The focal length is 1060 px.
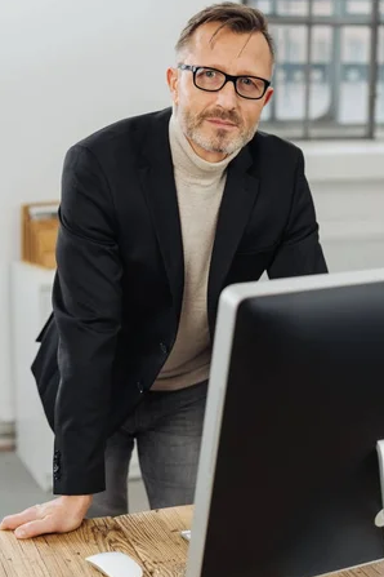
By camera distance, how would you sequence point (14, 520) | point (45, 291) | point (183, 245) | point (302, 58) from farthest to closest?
point (302, 58) → point (45, 291) → point (183, 245) → point (14, 520)

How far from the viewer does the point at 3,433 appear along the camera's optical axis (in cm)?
430

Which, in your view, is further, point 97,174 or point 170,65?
point 170,65

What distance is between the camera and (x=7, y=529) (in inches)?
68.2

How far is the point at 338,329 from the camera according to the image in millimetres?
1198

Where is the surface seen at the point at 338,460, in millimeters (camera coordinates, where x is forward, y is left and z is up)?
(1264, -175, -206)

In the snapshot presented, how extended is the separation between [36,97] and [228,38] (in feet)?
7.88

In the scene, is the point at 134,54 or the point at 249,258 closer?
the point at 249,258

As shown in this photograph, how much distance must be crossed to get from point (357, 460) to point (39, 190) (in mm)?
3043

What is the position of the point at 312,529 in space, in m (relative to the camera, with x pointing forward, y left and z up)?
(1.29, -0.15, -0.30)

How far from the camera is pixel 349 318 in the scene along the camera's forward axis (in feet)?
3.94

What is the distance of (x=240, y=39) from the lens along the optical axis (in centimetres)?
180

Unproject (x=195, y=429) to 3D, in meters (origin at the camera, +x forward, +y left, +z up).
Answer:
(2.24, -0.01, -0.30)

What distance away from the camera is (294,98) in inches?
191

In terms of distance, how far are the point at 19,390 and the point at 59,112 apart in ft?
3.60

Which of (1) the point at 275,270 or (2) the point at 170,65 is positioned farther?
(2) the point at 170,65

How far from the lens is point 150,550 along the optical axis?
65.4 inches

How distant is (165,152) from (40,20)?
7.28 feet

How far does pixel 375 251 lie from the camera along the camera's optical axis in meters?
4.66

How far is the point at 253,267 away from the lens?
214cm

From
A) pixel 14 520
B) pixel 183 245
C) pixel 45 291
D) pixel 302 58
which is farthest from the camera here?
pixel 302 58

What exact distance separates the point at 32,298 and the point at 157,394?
1678mm

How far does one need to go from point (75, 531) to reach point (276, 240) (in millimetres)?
724
